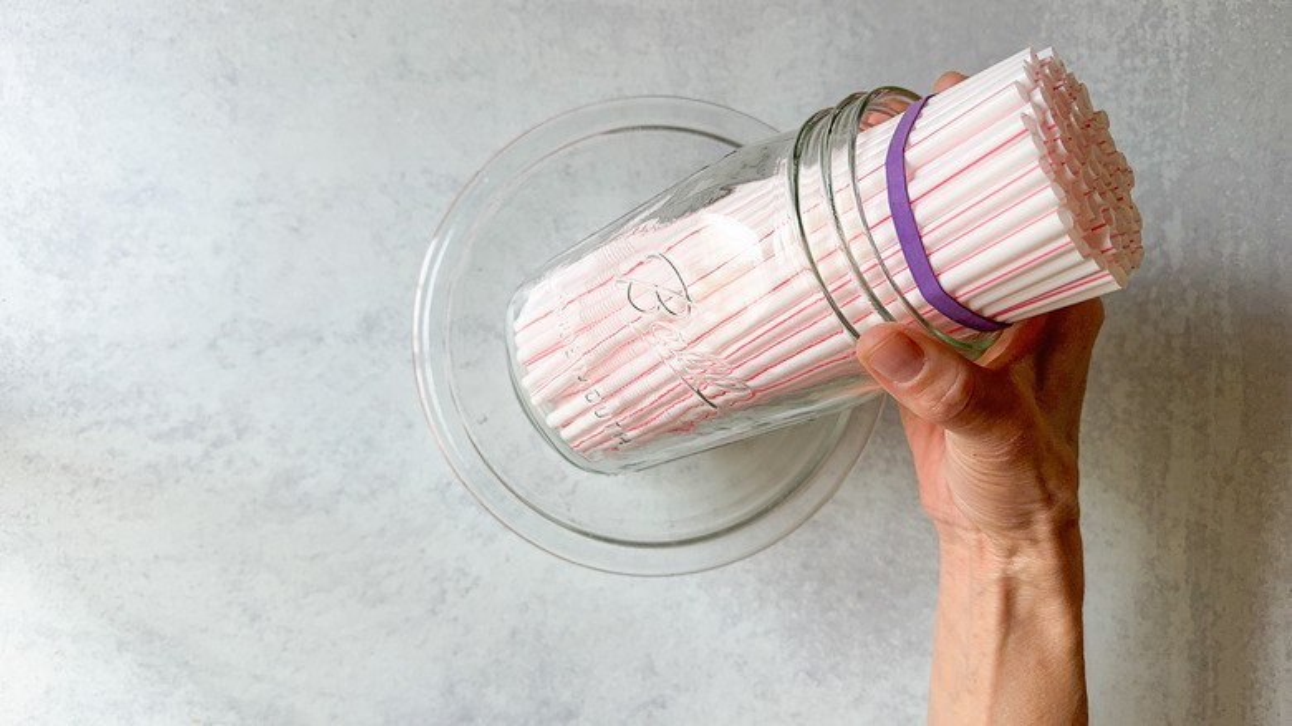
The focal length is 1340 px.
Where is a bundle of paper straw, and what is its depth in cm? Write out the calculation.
Position in the image: (787, 329)
Edge pixels: (524, 388), (1120, 154)
Span in the image = sqrt((1120 - 524)^2 + (388 - 154)^2) = 640 px
Real span ≈ 18.8 cm
Distance from the camera = focal length * real span / span in the image = 1340 * 18.8 / 640 = 39.4 cm
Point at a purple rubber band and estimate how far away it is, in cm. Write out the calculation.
Position in the image: (913, 231)
Edge pixels: (893, 131), (966, 327)
Span in the image = sqrt((966 - 893)^2 + (327 - 131)^2) = 209 px
Real span ≈ 5.8 cm
Distance from the camera = focal length * real span / span in the image = 1340 * 5.8 / 209 = 37.2 cm
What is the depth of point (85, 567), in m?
0.57
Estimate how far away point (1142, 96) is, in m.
0.59
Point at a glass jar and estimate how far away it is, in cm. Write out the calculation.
Position in the image: (718, 304)
Edge pixels: (529, 416), (913, 98)
Span in the image = sqrt((913 - 529)^2 + (416 - 98)^2) = 499 px
Real span ≈ 16.6 cm
Distance from the camera = focal length * real span / span in the image = 1340 * 16.6 / 499 = 44.6 cm
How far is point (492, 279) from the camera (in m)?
0.57
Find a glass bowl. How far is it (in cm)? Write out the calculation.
Position in the image: (489, 408)
Edge pixels: (512, 143), (684, 571)
Span in the image = sqrt((684 - 512)^2 + (571 - 143)^2) = 461 px
Real span ≈ 19.5 cm
Distance from the camera = focal length * real span / span in the image = 1340 * 19.5 / 461 = 56.7 cm
